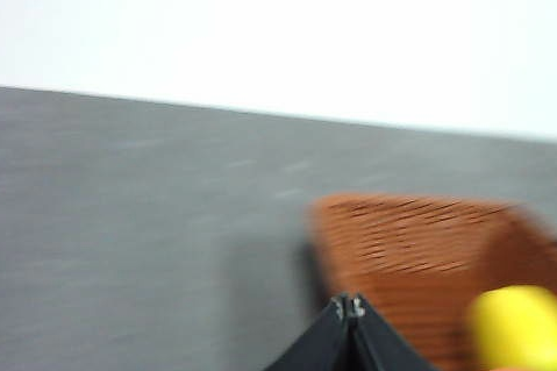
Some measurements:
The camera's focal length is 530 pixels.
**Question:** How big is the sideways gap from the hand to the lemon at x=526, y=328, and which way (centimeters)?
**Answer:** Right: 10.1 cm

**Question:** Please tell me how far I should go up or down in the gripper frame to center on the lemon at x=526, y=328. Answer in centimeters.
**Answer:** Down: 10.0 cm

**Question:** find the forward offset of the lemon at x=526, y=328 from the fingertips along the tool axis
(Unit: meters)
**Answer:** 0.144 m

